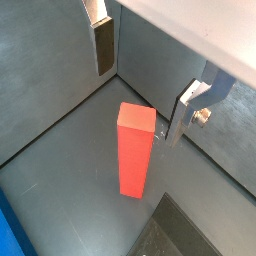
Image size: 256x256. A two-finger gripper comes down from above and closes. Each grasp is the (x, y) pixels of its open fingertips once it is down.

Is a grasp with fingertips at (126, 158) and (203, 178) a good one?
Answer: No

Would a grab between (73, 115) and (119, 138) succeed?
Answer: No

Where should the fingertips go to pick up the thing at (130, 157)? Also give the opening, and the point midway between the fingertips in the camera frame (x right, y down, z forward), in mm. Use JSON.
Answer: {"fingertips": [[102, 129], [170, 147]], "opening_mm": 85, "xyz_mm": [13, 8, 194]}

